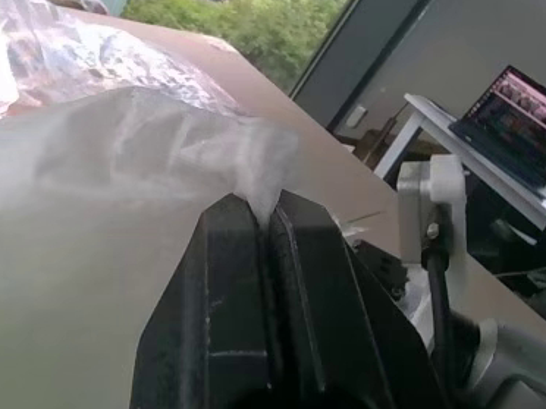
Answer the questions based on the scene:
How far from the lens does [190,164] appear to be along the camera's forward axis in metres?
0.108

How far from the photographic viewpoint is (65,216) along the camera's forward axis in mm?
102

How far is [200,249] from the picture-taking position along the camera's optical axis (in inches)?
2.93

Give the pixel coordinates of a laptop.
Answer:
[526, 118]

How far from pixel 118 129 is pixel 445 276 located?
193mm

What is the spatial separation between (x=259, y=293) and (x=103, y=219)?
0.048 metres

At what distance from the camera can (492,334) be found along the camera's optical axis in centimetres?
27.8

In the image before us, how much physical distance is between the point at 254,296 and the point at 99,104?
64mm

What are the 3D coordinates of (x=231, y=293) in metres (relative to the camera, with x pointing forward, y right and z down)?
(0.067, -0.005, 0.010)

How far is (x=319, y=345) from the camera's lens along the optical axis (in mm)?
63

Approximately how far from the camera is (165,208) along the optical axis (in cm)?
10.8

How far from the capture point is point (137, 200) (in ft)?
0.352

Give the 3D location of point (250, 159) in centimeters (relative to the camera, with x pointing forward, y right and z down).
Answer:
(9.9, -0.4, -0.8)

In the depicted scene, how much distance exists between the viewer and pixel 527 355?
0.908ft
